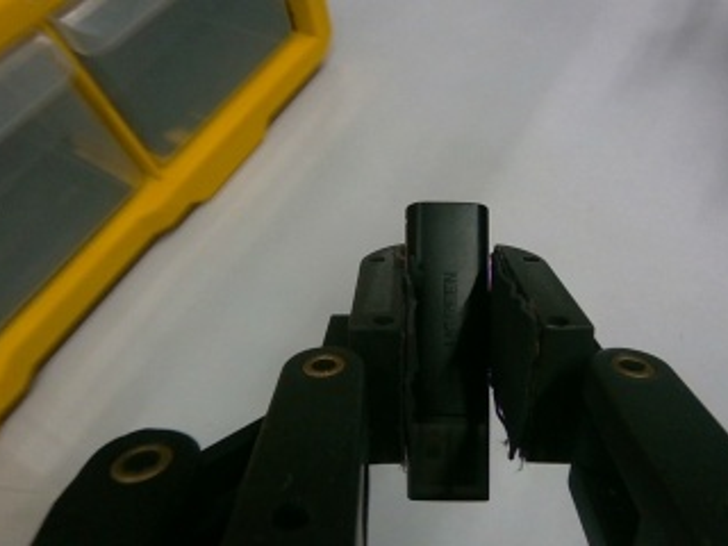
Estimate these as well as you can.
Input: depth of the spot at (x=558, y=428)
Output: 7.5 cm
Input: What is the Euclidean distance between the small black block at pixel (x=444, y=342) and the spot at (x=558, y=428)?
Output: 2.4 cm
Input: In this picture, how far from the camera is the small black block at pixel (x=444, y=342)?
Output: 8.9 cm
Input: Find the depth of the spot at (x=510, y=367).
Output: 8.0 cm
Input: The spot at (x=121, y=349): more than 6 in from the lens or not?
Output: yes
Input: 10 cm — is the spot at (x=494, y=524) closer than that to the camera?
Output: no
